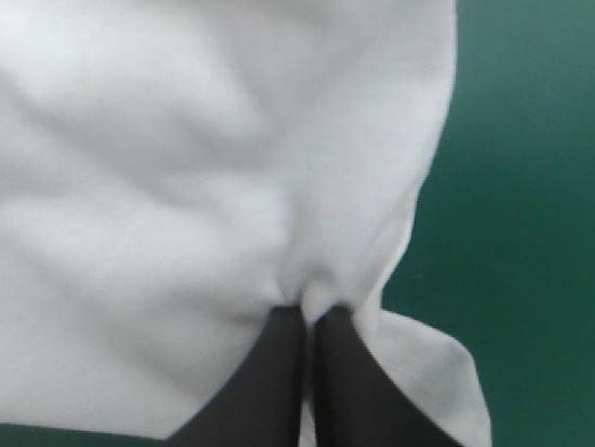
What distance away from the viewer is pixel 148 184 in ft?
0.334

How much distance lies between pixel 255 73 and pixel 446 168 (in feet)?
0.125

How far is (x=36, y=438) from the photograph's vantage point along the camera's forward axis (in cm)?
13.2

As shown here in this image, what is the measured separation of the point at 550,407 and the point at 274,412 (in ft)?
0.263

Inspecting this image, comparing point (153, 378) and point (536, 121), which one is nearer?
point (536, 121)

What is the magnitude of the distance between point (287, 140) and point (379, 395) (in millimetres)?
47

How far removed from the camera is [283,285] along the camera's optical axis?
110 millimetres

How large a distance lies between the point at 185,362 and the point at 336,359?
39 millimetres

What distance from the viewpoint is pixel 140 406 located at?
0.401 feet

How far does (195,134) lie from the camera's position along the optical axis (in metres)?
0.097

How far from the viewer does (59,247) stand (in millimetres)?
104

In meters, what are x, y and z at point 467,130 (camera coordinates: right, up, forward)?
(0.029, 0.016, 0.091)

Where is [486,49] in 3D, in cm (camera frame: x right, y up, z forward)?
(3.0, 2.7, 8.3)

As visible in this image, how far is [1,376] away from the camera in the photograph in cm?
11.6

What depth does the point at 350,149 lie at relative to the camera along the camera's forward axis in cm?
9.8

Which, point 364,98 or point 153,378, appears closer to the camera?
point 364,98

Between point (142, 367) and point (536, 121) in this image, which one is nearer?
point (536, 121)
